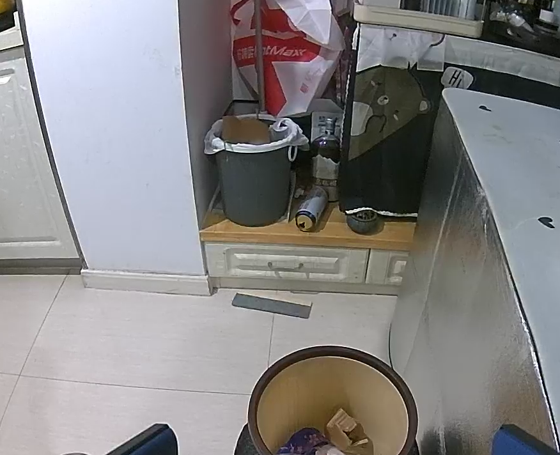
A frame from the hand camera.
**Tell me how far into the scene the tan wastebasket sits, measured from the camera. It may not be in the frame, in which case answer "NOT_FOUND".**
Around 762 millimeters.

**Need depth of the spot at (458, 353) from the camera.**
Around 701 millimeters.

